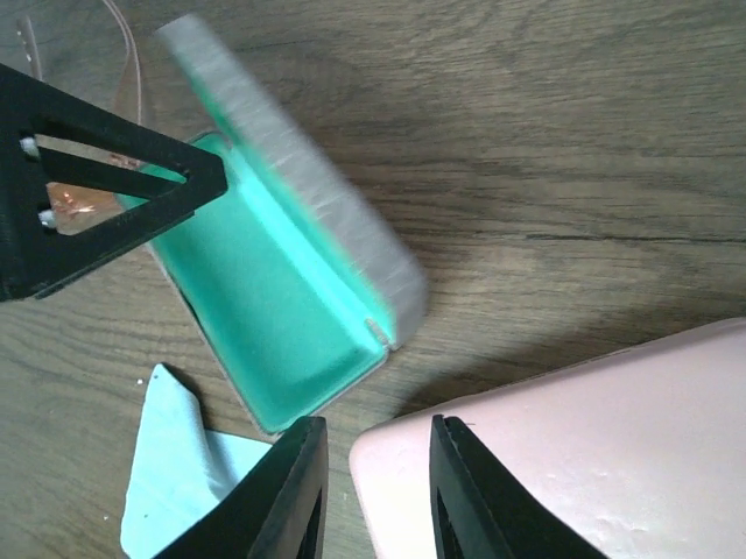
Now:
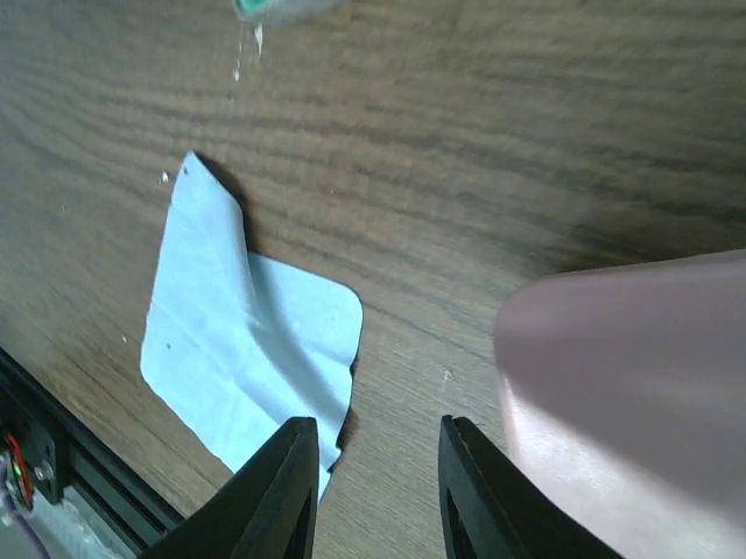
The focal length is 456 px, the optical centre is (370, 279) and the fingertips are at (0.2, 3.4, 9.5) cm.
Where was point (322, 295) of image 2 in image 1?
[258, 454]
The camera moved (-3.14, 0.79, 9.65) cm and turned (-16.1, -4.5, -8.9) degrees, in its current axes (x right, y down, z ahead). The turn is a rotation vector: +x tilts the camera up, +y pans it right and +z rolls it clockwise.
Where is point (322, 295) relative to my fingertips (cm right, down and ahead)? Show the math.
In image 1: (258, 454)
Lens distortion: small
With the camera's turn undone = (258, 454) rotated by (16.1, 4.5, 8.9) degrees = (287, 302)
Disparity in x = 287 - 322 = -35 px
Pixels from centre = 287 - 370 = -83 px
Depth = (focal length * move right - pixels from centre * move ahead) / disparity = (456 * (-3.14) - (-83) * 9.65) / (-35) = (-1431.84 - (-800.95)) / (-35) = -630.89 / (-35) = 18.0 cm
Right of the camera = (x - centre x) * depth / focal length = (322 - 370) * 18.0 / 456 = -1.9 cm
Down from the camera = (y - centre y) * depth / focal length = (295 - 279) * 18.0 / 456 = 0.6 cm
From the fingertips = (right, down, depth) - fingertips = (-1.9, 0.6, 18.0) - (0.2, 3.4, 9.5) = (-2.1, -2.8, 8.5) cm
If I closed now, would that point be between the fingertips? no
